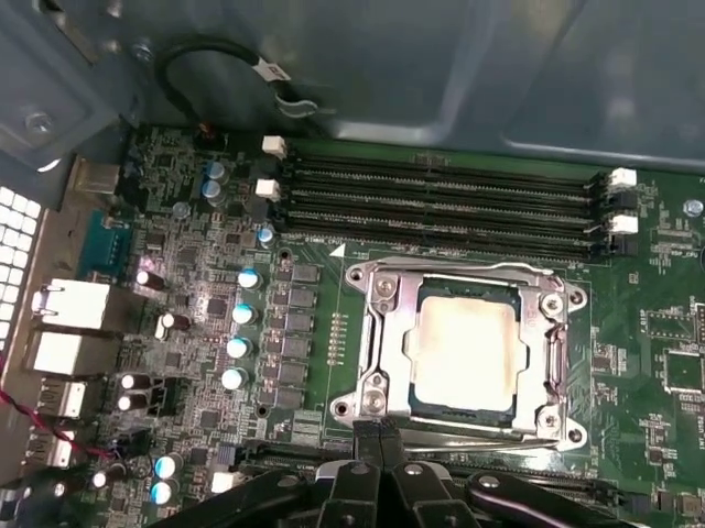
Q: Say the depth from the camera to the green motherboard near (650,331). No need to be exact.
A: 0.18 m
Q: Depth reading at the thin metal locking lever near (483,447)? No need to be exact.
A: 0.17 m
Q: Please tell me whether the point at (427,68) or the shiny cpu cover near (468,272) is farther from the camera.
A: the shiny cpu cover near (468,272)
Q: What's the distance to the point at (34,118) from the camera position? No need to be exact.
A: 0.13 m
